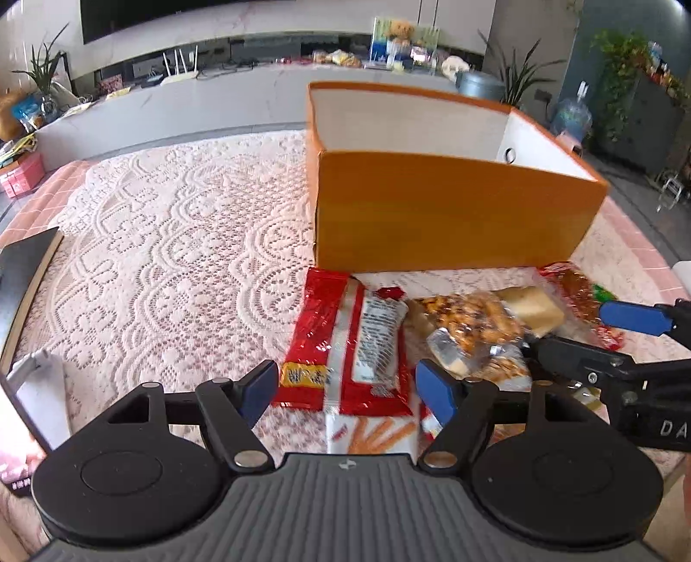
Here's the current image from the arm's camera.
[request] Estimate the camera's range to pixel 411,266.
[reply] Roughly 0.287 meters
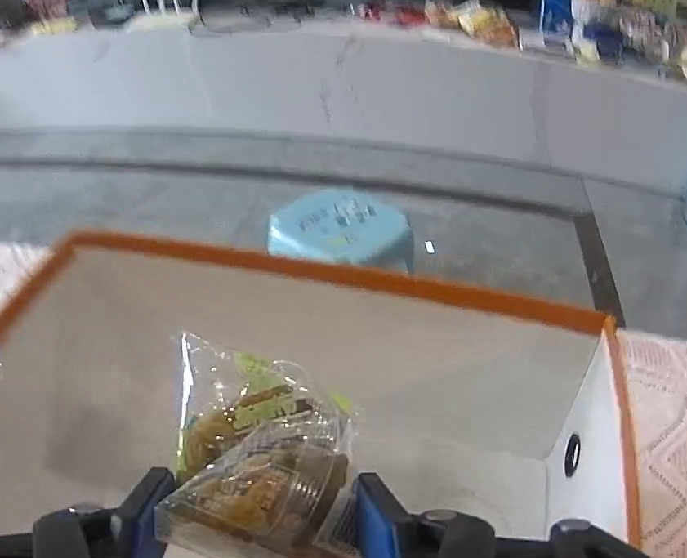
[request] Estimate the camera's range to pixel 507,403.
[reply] Roughly 0.331 meters
